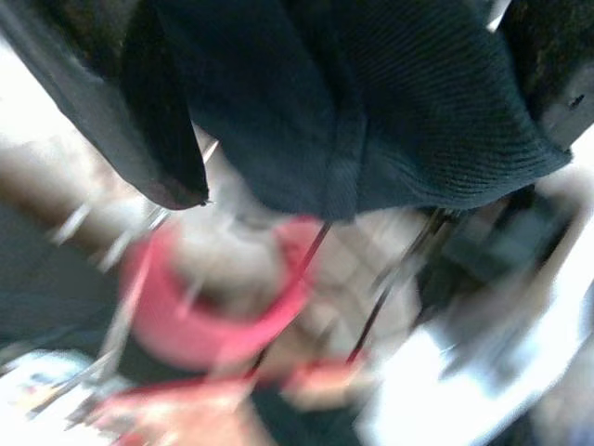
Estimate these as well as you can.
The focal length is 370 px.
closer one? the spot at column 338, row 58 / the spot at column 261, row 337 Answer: The spot at column 338, row 58.
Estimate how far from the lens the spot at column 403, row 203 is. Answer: Around 100mm.
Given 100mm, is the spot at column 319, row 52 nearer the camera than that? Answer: Yes.
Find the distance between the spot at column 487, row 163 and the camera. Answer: Around 75mm.
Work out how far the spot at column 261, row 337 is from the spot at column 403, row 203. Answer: Around 794mm.
